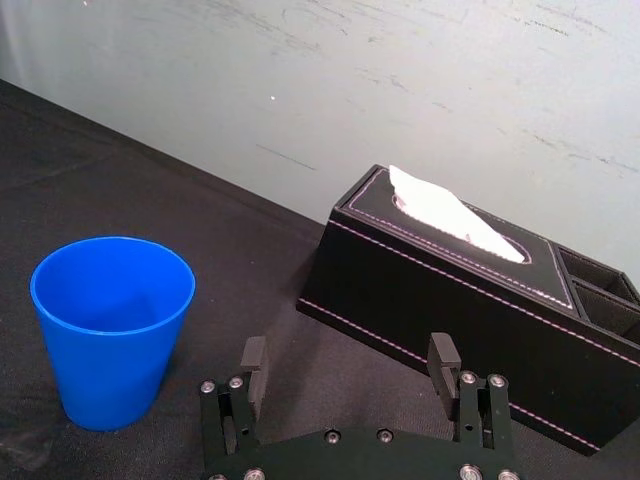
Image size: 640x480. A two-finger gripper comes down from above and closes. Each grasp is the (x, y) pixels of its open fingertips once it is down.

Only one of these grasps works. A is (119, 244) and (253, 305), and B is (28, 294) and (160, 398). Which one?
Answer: B

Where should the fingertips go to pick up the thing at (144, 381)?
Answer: [[3, 330], [209, 321]]

